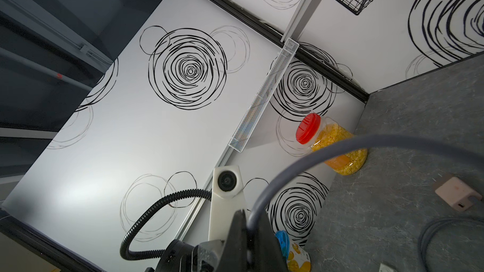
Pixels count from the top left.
State the lateral offset of the pale cube seen at x=455, y=195 with respect to the gripper tips. Roughly is fine.
right 14 inches
How far forward, along the gripper's axis, is the pale cube seen at x=455, y=195 from the tips of the jaws? Roughly is fine.
6 inches
